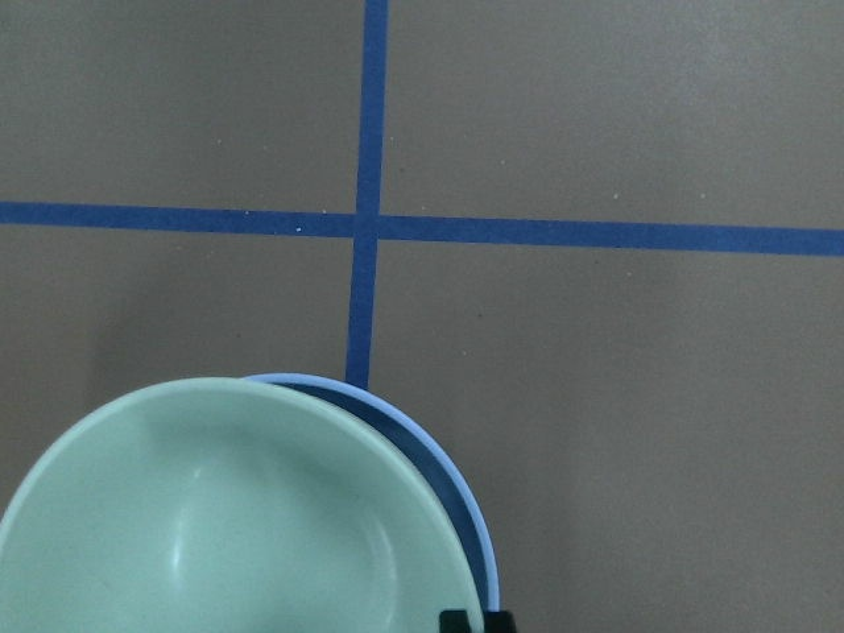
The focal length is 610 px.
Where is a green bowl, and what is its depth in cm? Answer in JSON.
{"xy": [206, 504], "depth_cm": 20.3}
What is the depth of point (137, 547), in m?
0.197
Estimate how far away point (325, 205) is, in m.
0.256
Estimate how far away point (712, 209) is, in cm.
23.6
